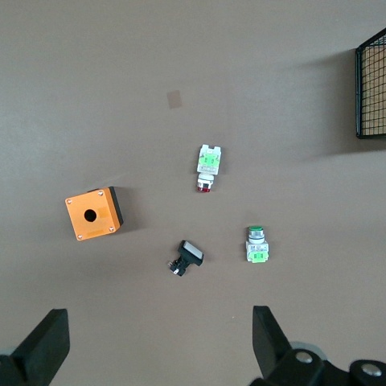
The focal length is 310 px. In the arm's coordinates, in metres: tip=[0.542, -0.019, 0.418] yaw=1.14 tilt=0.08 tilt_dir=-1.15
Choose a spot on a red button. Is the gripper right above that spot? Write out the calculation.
Red button: pixel (208, 164)
Where the gripper would land: (189, 195)
Gap right in the image ≈ 0.036 m
Gap up in the image ≈ 0.058 m
Image right, in the arm's axes = (cos(yaw), sin(yaw)) = (cos(1.14), sin(1.14)) = (0.418, 0.909)
Image up, in the arm's axes = (-sin(yaw), cos(yaw)) = (-0.909, 0.418)
Move = gap right · image right + gap up · image up = 0.036 · (0.418, 0.909) + 0.058 · (-0.909, 0.418) = (-0.038, 0.057) m
Target = tip + move = (0.542, -0.019) + (-0.038, 0.057) = (0.504, 0.038) m
Distance to move = √((-0.038)² + 0.057²) = 0.069 m
Lined up (within 0.02 m)? 0.069 ≥ 0.02, so no
